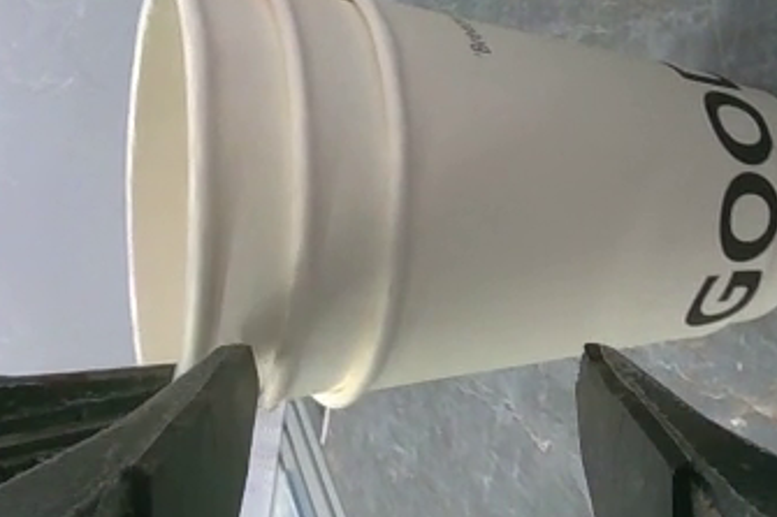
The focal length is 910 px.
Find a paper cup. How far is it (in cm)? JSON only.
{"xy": [383, 193], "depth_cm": 15.2}
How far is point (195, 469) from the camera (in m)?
0.111
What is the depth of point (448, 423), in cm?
40.2
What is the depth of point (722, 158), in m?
0.192
